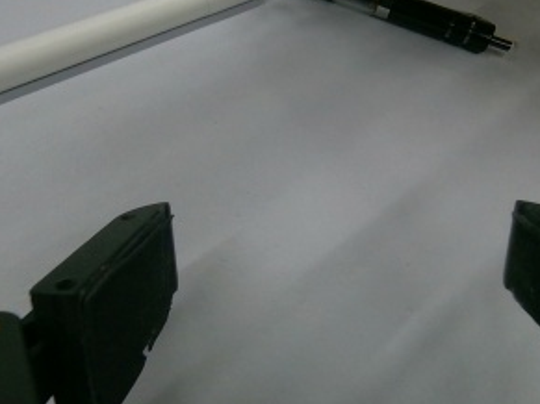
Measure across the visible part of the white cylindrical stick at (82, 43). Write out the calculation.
Physical size ≈ 1.3 cm
Edges: (75, 22), (87, 57)
Size in the image = √((87 - 75)² + (57 - 22)²) = 37 px
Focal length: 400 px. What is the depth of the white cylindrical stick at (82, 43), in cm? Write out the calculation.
Depth = focal length · physical size / size in the image = 400 · 1.3 / 37 = 14.1 cm
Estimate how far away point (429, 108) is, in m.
0.16
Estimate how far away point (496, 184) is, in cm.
14.3
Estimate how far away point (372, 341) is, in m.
0.12
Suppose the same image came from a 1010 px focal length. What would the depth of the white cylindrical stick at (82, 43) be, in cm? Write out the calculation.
Depth = focal length · physical size / size in the image = 1010 · 1.3 / 37 = 35.5 cm
